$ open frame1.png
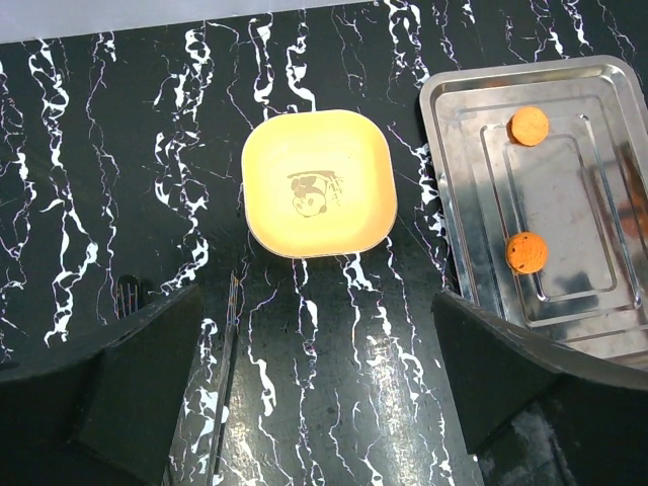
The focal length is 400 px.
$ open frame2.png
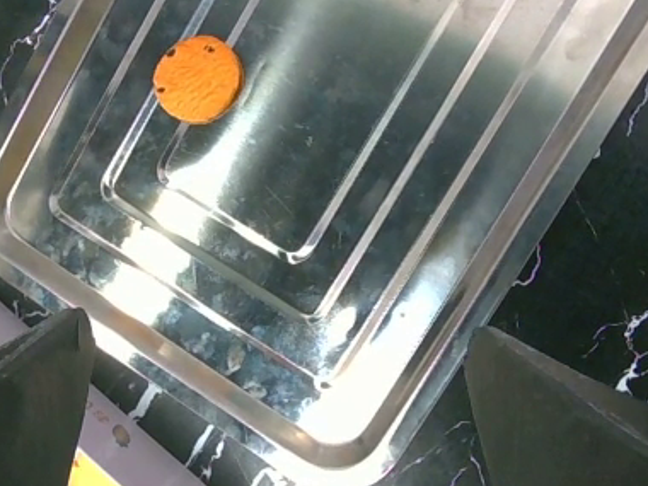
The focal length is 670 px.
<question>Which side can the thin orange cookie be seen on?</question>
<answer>Left.</answer>
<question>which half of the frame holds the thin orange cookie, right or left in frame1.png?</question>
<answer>Right.</answer>
